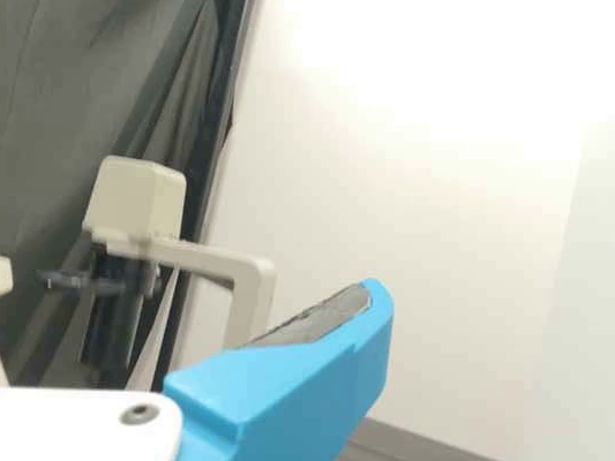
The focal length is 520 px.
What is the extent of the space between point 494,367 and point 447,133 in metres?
0.495

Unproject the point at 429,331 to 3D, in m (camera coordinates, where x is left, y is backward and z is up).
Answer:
(-0.259, -1.105, -0.214)

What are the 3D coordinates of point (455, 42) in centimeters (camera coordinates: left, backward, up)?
(-31.2, -110.8, 39.8)

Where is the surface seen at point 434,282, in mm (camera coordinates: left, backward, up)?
(-271, -1116, -112)

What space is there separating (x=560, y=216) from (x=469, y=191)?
18.0 centimetres

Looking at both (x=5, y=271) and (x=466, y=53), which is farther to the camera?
(x=466, y=53)

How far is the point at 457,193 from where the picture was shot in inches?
43.82

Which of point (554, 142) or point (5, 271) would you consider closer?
point (5, 271)

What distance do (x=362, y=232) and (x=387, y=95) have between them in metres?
0.310

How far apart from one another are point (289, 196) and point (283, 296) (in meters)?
0.238

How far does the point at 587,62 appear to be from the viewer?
40.20 inches

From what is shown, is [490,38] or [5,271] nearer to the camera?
[5,271]

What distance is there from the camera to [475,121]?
109.9cm

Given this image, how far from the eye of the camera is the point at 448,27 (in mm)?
1116

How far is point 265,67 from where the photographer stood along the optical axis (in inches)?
49.48

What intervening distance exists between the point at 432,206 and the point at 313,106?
1.190 feet

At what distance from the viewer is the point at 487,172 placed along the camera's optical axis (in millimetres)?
1094

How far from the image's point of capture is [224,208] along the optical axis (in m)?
1.290

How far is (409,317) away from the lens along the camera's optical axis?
3.684ft

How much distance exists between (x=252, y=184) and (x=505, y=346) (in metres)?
0.672

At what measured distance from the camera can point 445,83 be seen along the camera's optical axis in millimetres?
1116
